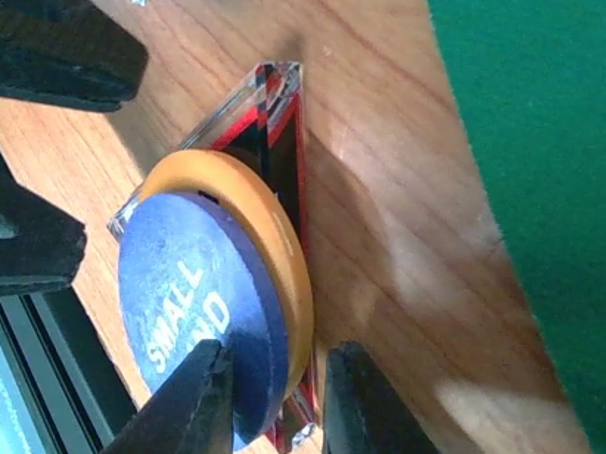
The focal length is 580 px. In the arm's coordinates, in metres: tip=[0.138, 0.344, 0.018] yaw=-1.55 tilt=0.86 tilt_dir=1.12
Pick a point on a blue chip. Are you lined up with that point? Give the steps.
Blue chip: at (195, 280)
Where the gripper would land, going straight down: (287, 363)
Error right in the picture ≈ -0.014 m
Error up in the picture ≈ 0.012 m
Picture right, in the arm's axes = (cos(yaw), sin(yaw)) = (cos(-1.55), sin(-1.55)) = (0.021, -1.000)
Picture up, in the arm's axes = (-sin(yaw), cos(yaw)) = (1.000, 0.021)
Move = error right × picture right + error up × picture up = -0.014 × (0.021, -1.000) + 0.012 × (1.000, 0.021) = (0.012, 0.014) m
Goal = tip + move = (0.138, 0.344) + (0.012, 0.014) = (0.150, 0.358) m
Length of the move = √(0.012² + 0.014²) = 0.018 m
Lined up (within 0.02 m)? 0.018 < 0.02, so yes
